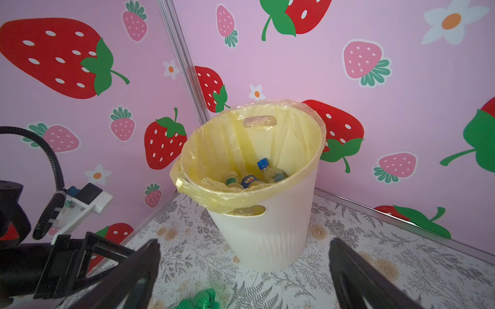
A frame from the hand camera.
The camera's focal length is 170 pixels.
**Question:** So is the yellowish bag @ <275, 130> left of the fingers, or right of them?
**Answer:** right

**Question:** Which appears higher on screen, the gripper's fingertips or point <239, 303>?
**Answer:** the gripper's fingertips

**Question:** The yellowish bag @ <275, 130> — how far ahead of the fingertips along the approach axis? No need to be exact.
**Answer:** 14 inches

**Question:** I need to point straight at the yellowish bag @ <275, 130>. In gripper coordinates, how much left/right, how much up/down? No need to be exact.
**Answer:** right by 3 inches; down by 3 inches

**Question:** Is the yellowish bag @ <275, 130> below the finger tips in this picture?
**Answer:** no

